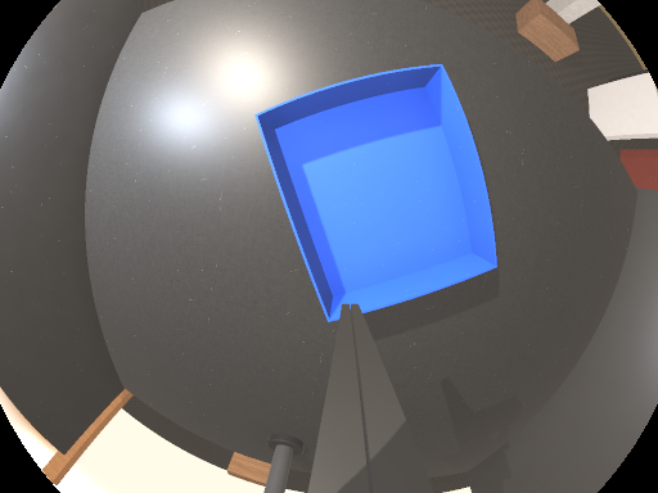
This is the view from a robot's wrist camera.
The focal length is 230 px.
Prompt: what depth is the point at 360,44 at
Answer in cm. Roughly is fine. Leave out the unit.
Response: 21

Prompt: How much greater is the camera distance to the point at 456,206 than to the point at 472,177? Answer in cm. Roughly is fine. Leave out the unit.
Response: 4

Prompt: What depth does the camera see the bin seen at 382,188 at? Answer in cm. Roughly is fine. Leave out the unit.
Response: 25

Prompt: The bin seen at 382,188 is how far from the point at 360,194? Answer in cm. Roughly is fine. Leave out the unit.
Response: 3

